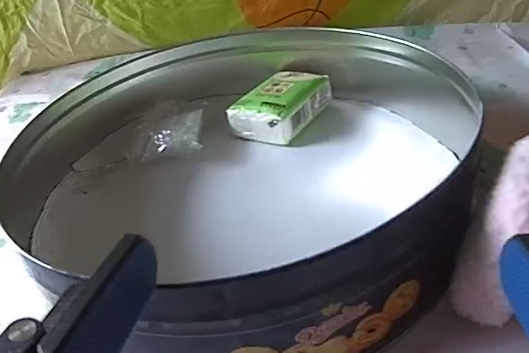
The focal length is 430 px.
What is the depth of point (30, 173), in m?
0.221
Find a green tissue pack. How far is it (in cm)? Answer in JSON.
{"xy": [279, 108], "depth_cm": 28.7}
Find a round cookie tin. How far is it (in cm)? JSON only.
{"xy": [269, 313], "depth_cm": 12.0}
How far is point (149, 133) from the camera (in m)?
0.282
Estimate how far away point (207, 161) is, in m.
0.287
